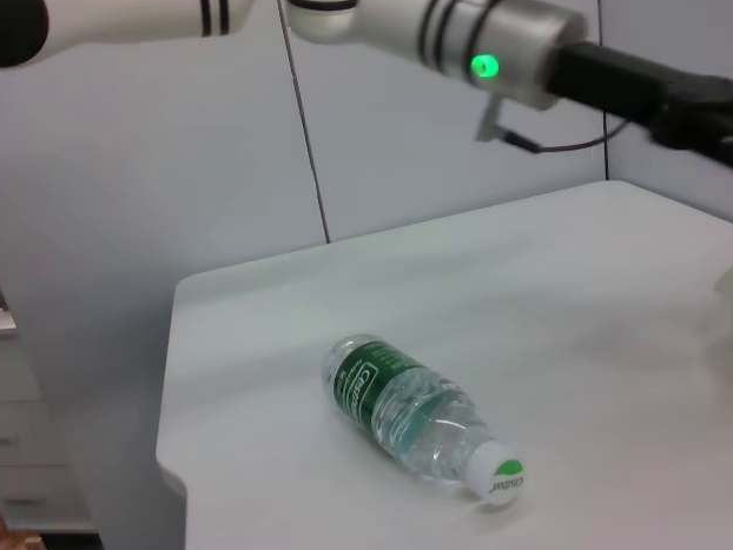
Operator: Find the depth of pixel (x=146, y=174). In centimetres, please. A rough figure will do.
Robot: 85 centimetres
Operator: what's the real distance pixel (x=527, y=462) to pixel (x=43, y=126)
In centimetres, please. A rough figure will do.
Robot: 64 centimetres
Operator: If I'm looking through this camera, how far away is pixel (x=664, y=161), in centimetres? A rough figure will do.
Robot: 87 centimetres
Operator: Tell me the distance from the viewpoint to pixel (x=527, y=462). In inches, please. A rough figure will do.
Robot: 18 inches
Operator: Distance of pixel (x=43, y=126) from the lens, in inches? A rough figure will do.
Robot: 31 inches
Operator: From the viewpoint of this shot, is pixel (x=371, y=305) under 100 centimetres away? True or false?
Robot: True
